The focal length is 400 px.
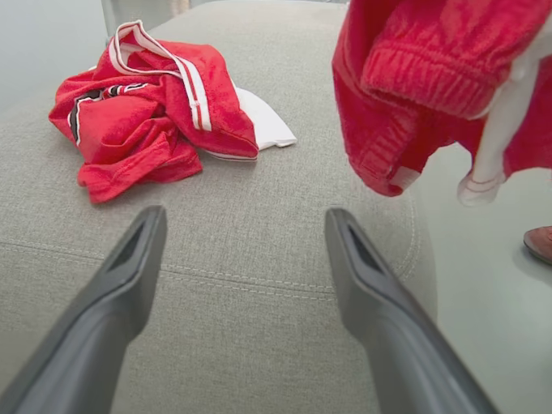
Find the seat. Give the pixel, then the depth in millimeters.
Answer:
(218,301), 293 millimeters

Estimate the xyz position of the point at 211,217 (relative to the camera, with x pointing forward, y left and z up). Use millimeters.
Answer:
(318, 51, -9)

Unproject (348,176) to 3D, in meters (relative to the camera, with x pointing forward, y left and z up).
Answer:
(0.365, -0.065, 0.028)

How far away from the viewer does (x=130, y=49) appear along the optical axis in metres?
0.385

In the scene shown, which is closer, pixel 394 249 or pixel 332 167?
pixel 394 249

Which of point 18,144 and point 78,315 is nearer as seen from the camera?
point 78,315

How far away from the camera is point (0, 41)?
2.594ft

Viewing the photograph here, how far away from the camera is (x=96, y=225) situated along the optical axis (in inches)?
12.38

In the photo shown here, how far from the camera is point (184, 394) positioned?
12.65 inches

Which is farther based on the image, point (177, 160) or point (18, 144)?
point (18, 144)

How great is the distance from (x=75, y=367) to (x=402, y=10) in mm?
147

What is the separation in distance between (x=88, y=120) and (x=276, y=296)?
21.2 cm

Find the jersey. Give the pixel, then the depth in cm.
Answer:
(153, 115), 35.4 cm

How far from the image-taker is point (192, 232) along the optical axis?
12.21 inches

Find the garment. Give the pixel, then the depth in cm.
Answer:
(510,42), 12.8 cm

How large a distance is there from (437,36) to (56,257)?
301 millimetres

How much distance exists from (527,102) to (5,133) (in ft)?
1.539

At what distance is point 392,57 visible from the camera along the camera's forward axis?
0.470 ft

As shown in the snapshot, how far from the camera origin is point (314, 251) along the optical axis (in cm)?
30.5

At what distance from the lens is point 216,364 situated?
0.985ft
